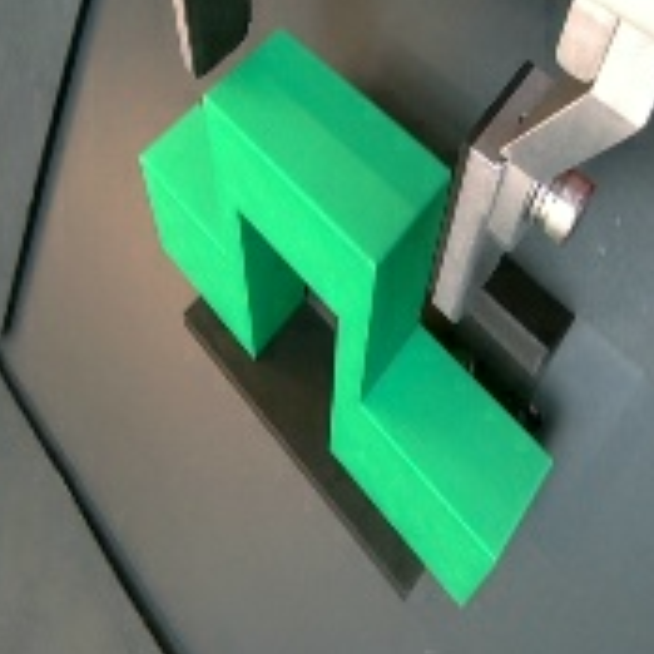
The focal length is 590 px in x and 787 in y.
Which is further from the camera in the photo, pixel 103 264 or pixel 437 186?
pixel 103 264

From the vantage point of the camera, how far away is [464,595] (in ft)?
0.64

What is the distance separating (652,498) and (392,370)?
0.09 metres

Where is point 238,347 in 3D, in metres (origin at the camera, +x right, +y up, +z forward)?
(-0.036, -0.006, 0.239)

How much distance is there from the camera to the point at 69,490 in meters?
0.35

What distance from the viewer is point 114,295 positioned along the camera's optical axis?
12.63 inches

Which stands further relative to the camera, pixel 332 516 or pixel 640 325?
pixel 332 516

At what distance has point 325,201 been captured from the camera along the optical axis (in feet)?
0.46

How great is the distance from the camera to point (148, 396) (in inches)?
12.43

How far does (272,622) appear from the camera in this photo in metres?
0.29

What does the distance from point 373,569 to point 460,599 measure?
0.06 m

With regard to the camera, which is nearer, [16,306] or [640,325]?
[640,325]

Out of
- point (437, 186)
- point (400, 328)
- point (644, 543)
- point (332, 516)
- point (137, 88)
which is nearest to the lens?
point (437, 186)

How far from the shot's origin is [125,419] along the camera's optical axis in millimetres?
327

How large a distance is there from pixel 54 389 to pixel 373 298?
0.28 meters

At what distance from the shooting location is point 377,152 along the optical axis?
148 millimetres

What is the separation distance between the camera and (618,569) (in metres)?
0.21

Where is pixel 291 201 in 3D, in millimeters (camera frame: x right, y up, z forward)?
(-9, 24, 147)

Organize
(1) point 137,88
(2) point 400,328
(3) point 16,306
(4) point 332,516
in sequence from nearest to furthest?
(2) point 400,328, (4) point 332,516, (1) point 137,88, (3) point 16,306

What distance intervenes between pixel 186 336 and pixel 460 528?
17.0cm

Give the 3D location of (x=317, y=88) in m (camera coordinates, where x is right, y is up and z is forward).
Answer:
(-0.003, 0.049, 0.157)

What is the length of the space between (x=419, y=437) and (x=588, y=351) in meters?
0.07

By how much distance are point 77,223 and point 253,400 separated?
0.551 feet
